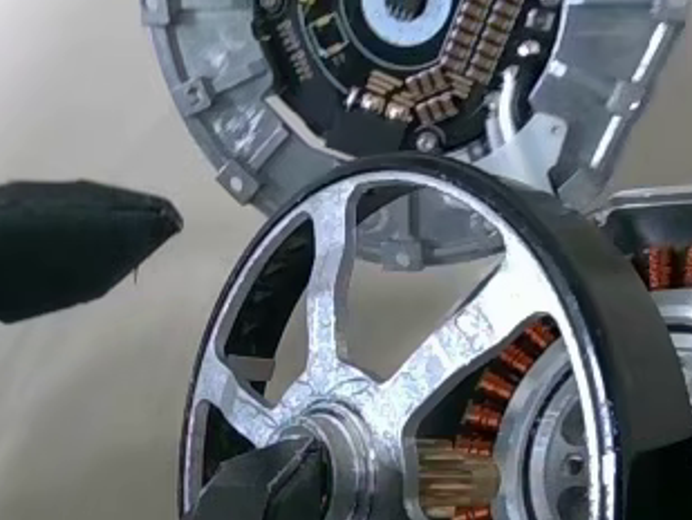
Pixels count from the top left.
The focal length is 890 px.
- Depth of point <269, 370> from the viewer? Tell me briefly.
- Point <269, 370> has a depth from the camera of 13.7 centimeters.
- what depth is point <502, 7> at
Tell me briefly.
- The range from the camera to point <502, 7> is 16.3 centimeters.
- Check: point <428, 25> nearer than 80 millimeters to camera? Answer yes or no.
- No.
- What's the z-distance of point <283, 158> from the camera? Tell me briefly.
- The estimated depth of point <283, 158> from the camera is 17.9 centimeters.
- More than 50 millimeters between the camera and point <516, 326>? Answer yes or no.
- Yes.
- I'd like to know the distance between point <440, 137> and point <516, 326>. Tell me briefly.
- Taking depth into account, point <440, 137> and point <516, 326> are 8.3 centimeters apart.
